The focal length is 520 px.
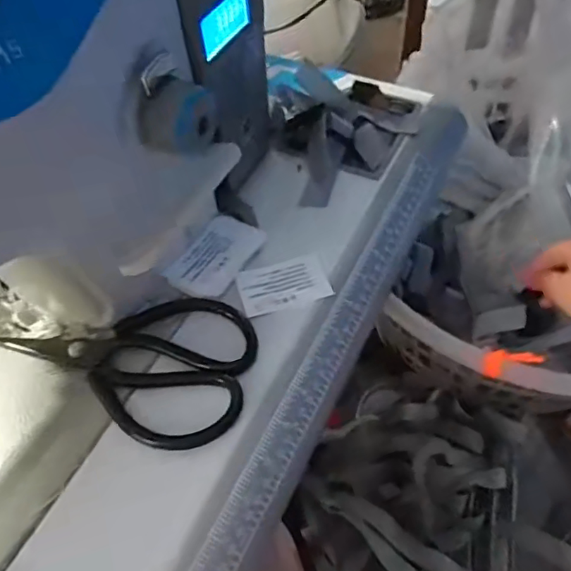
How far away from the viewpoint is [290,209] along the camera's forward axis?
1.409 ft

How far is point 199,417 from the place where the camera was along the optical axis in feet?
1.05

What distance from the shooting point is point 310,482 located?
2.319ft

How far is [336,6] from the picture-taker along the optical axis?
4.421ft

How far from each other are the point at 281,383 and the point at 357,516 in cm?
34.5

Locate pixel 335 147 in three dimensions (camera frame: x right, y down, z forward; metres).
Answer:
(0.042, -0.117, 0.441)

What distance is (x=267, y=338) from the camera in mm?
362

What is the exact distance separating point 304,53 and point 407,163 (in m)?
1.08

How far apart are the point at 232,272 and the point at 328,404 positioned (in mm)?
119

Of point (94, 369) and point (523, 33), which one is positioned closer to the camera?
point (94, 369)

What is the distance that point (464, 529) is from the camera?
0.60 m

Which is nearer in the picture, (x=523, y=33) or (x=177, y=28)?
(x=177, y=28)

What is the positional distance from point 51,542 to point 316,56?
1.33 meters

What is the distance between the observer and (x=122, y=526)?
1.263 feet

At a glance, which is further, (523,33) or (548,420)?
(548,420)

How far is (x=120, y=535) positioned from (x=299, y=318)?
208 mm

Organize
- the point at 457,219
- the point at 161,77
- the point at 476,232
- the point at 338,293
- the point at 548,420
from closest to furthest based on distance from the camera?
the point at 161,77
the point at 338,293
the point at 476,232
the point at 457,219
the point at 548,420

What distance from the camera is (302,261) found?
399mm

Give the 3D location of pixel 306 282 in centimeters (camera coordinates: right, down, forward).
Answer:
(1.5, -0.2, 38.7)

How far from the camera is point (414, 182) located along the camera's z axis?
44.6 cm

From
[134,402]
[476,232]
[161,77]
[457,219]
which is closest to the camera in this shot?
[161,77]

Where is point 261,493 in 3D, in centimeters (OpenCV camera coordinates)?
(-1.4, 12.6, 31.4)

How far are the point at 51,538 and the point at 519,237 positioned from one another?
520mm
